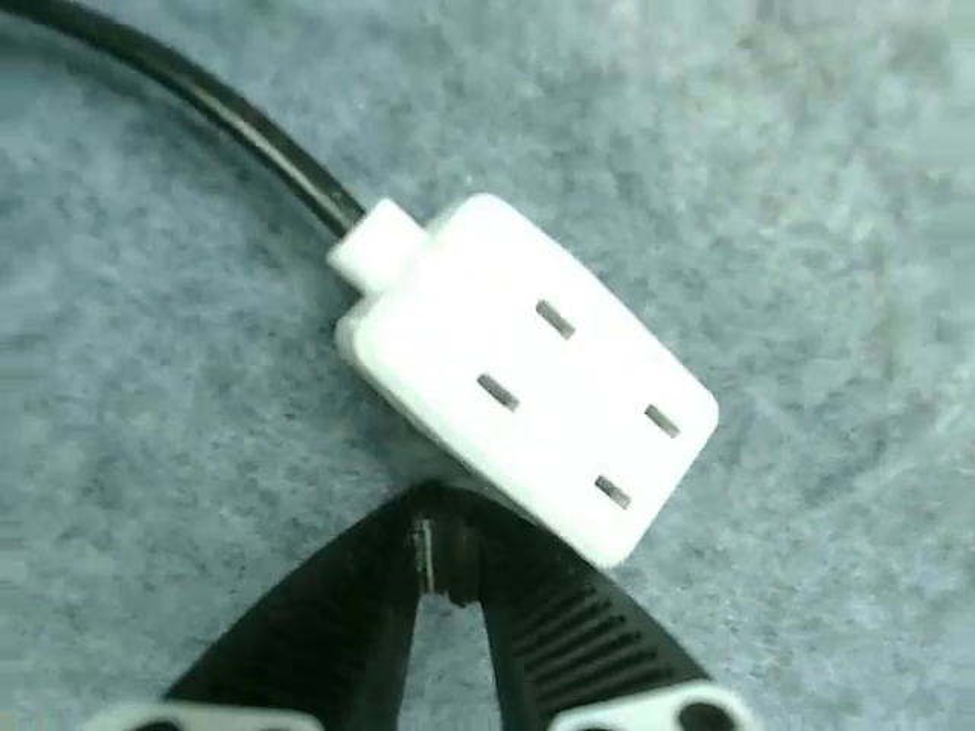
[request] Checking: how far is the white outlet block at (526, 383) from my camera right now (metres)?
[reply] Estimated at 0.084 metres.
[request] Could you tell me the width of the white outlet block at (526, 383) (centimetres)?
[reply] Probably around 2.8 centimetres.
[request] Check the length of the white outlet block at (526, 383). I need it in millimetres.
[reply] It measures roughly 52 millimetres.
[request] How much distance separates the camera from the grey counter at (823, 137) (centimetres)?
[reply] It's 9.8 centimetres away.
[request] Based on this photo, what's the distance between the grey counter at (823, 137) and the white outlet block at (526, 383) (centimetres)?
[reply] 5.6 centimetres
